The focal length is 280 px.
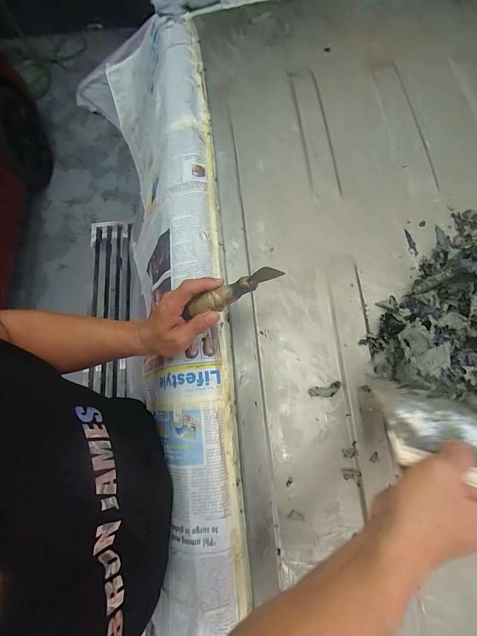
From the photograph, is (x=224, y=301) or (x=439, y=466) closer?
(x=439, y=466)

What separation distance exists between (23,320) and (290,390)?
0.363m

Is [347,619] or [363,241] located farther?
[363,241]

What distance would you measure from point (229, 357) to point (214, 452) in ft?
0.422

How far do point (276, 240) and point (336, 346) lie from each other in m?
0.184

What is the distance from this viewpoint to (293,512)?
1.171 ft

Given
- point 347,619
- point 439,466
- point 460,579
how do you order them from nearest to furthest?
point 347,619 → point 439,466 → point 460,579

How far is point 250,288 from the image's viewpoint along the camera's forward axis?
0.336m

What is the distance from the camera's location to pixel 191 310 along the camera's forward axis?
1.167 feet

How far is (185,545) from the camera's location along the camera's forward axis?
35.6cm

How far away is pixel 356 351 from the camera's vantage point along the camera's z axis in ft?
1.282

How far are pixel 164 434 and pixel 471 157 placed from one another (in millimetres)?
664

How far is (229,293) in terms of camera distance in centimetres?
33.5

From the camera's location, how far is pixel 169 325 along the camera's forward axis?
1.165ft

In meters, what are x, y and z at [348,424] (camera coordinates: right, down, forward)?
(0.145, 0.141, 0.373)

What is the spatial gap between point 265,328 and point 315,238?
0.162 metres

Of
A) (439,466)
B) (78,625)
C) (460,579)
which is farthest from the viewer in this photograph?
(78,625)

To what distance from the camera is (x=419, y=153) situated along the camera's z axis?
0.473 meters

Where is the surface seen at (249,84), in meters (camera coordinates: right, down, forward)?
(0.024, -0.505, 0.612)

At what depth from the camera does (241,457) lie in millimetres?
377

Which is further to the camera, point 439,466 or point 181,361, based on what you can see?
point 181,361

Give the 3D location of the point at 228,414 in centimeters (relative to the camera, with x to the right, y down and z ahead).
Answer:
(-1.5, 13.6, 39.7)

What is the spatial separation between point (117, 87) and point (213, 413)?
1.212 m
